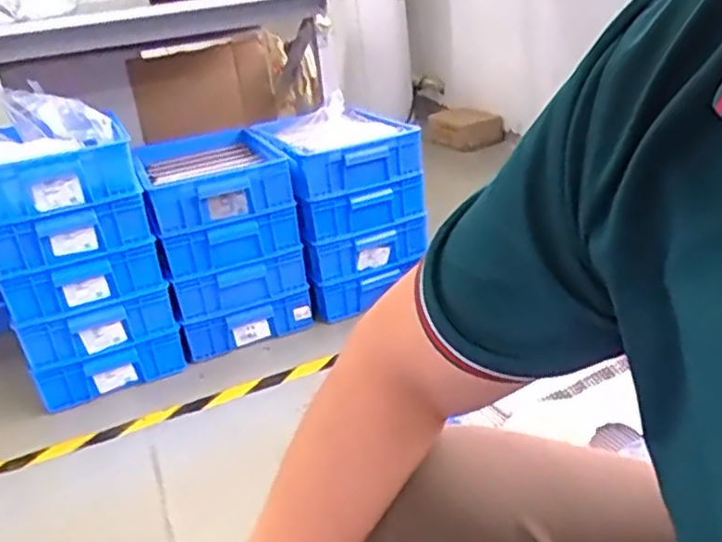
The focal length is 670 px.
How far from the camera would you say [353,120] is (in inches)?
70.14

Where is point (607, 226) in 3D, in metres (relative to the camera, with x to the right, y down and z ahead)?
(0.096, -0.017, 0.257)

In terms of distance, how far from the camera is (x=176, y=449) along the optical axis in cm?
125.0

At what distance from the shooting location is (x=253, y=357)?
1499 millimetres

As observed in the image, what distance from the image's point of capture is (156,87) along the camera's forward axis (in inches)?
82.13

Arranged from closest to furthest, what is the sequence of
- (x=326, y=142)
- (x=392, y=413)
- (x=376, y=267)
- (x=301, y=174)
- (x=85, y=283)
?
(x=392, y=413)
(x=85, y=283)
(x=301, y=174)
(x=376, y=267)
(x=326, y=142)

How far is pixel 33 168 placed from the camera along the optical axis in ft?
3.856

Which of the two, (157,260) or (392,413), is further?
(157,260)

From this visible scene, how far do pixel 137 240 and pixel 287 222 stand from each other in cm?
31.2

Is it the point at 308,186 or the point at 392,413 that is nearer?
the point at 392,413

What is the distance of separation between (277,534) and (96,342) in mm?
1035

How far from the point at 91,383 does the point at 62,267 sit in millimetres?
253

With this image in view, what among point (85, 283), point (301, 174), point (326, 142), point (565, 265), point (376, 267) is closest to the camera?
point (565, 265)

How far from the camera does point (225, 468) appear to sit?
3.902ft

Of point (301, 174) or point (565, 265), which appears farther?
point (301, 174)

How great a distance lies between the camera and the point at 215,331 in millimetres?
1456

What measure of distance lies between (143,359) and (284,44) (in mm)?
1235

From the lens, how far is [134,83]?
195.5 cm

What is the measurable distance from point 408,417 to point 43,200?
1.015 meters

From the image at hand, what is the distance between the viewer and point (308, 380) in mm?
1377

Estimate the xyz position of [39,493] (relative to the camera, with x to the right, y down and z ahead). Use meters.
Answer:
(-0.571, 0.395, 1.199)

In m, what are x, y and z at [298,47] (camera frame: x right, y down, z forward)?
(-0.188, -0.668, 2.004)

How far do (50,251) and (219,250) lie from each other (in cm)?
32.1
